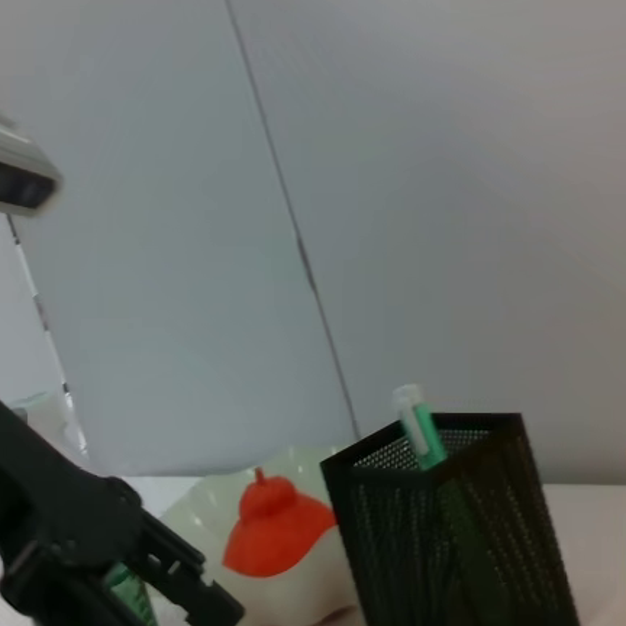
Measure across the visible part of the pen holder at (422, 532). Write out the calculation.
Actual size ≈ 9.4 cm
Edge pixels: (351, 564), (547, 509)
Size in the image = √((547 − 351)² + (564 − 509)²) = 204 px
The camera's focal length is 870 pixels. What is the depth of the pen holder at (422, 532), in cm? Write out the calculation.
Depth = focal length × actual size ÷ size in the image = 870 × 9.4 ÷ 204 = 40.1 cm
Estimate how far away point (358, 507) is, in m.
0.409
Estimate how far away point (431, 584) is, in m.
0.387
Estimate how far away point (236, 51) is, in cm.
74.2
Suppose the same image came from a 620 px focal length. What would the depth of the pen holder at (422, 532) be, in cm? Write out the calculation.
Depth = focal length × actual size ÷ size in the image = 620 × 9.4 ÷ 204 = 28.6 cm
